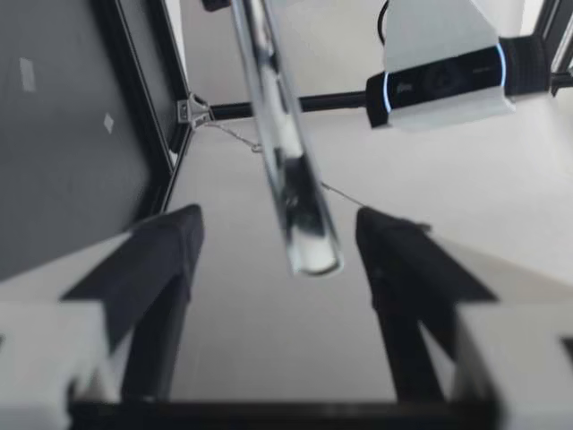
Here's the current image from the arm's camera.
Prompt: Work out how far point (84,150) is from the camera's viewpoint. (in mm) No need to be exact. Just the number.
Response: 606

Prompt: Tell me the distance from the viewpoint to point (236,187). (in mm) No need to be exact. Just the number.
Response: 855

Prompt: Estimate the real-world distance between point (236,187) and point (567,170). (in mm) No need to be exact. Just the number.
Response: 487

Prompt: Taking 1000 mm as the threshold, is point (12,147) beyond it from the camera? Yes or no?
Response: no

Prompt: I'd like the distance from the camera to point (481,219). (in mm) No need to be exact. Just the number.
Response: 781

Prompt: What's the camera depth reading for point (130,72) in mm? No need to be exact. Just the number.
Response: 763

